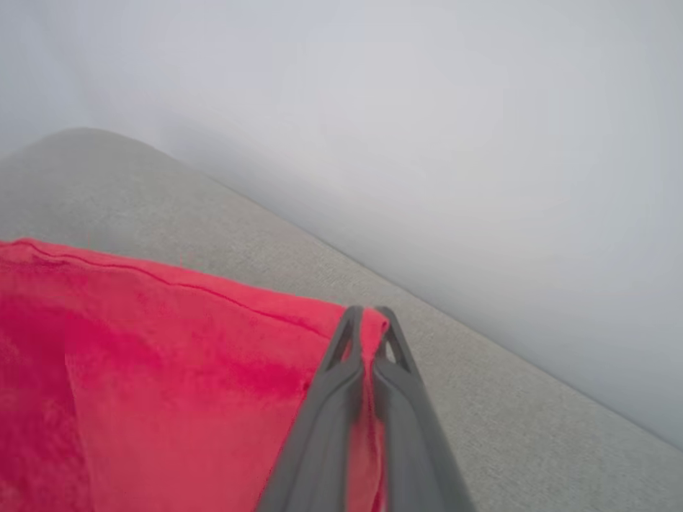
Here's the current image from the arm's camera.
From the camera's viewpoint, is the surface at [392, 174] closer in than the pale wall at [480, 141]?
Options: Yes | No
No
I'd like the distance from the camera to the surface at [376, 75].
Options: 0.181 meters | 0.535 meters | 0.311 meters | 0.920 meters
0.311 meters
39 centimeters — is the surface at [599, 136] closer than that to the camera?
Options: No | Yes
Yes
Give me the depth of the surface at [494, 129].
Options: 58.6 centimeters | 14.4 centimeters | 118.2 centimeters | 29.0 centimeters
29.0 centimeters
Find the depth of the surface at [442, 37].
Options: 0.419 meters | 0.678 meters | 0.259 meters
0.259 meters
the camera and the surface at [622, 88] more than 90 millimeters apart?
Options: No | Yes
Yes
